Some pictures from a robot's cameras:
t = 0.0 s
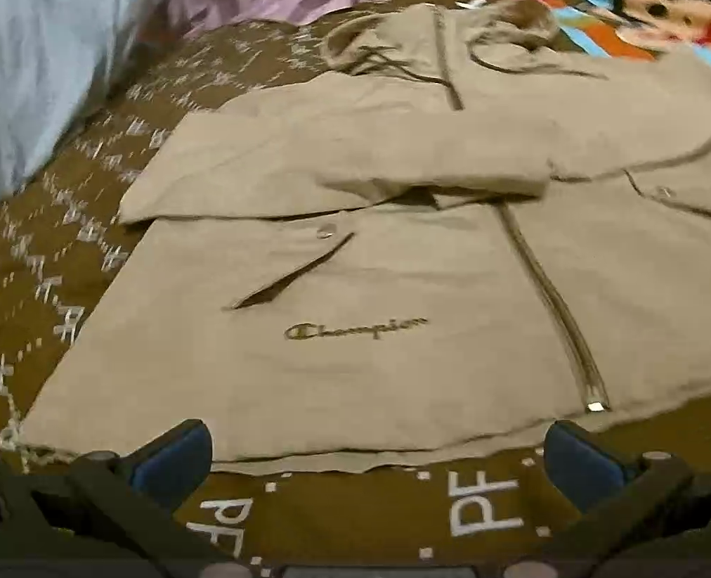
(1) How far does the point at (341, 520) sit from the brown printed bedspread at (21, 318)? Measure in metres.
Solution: 0.324 m
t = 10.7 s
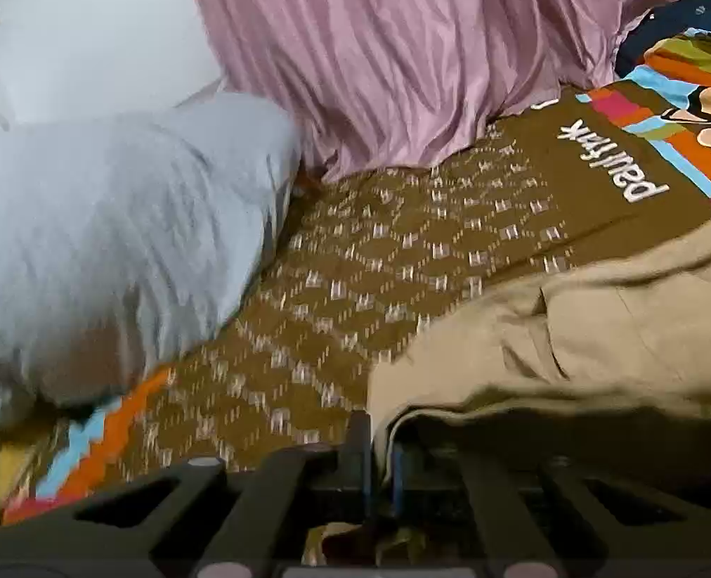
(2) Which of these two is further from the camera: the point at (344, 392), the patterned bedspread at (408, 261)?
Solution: the patterned bedspread at (408, 261)
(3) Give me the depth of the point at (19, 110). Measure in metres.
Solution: 1.552 m
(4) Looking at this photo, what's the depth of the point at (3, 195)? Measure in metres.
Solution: 0.673 m
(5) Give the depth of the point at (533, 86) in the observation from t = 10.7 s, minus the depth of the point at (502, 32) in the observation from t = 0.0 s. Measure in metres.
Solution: 0.733 m
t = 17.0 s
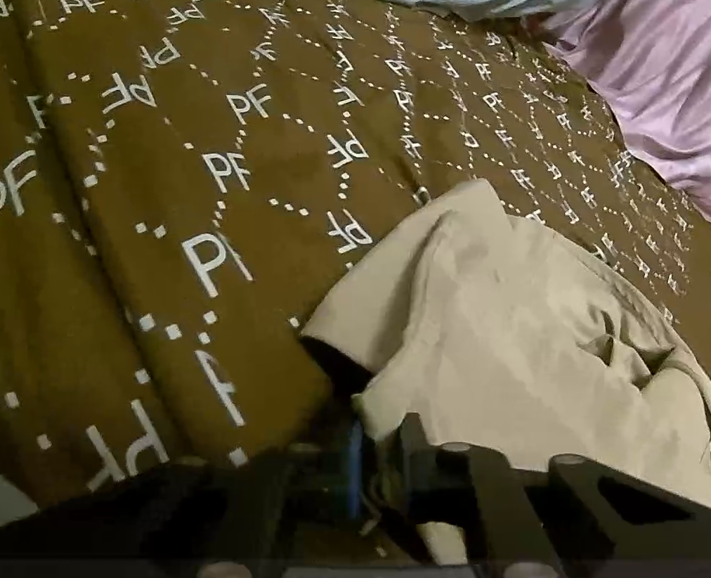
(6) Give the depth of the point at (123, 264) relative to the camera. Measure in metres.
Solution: 0.157 m
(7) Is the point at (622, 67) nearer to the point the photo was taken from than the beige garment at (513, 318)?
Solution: no
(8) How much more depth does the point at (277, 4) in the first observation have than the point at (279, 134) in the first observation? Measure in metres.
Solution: 0.458 m
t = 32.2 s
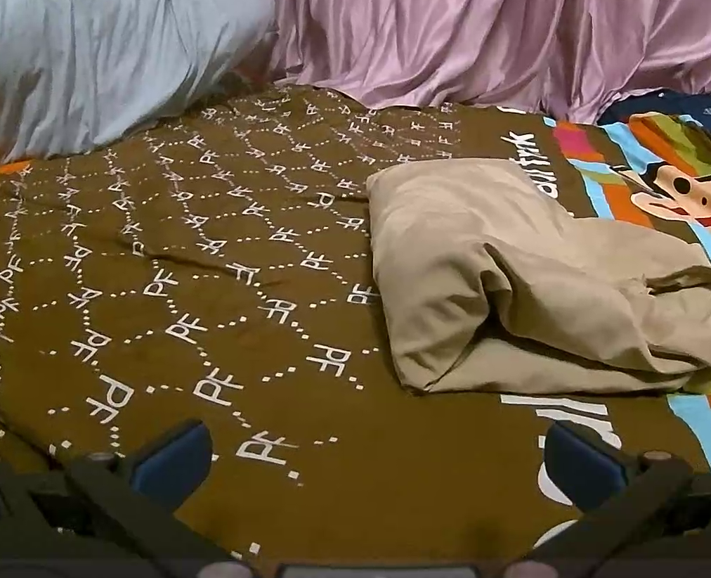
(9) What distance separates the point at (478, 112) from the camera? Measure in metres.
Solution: 1.123 m
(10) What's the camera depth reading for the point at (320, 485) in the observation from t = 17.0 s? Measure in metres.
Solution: 0.097 m
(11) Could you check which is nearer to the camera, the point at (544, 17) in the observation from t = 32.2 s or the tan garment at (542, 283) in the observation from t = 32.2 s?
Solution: the tan garment at (542, 283) in the observation from t = 32.2 s
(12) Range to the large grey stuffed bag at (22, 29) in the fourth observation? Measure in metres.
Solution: 0.589 m
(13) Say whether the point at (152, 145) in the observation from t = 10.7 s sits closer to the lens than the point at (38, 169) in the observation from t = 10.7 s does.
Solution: no
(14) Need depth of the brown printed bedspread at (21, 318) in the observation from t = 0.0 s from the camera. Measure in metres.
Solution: 0.357 m
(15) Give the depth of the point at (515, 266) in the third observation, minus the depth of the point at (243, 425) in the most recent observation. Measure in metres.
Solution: 0.049 m
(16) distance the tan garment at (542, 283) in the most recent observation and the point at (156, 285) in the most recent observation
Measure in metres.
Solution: 0.305 m
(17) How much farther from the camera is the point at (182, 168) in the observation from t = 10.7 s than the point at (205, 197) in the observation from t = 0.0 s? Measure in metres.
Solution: 0.525 m
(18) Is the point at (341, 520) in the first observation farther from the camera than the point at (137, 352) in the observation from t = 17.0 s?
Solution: yes
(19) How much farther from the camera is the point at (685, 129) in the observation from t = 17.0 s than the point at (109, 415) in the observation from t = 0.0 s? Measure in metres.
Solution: 0.666 m
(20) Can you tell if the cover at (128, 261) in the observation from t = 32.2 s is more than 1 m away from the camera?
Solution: no
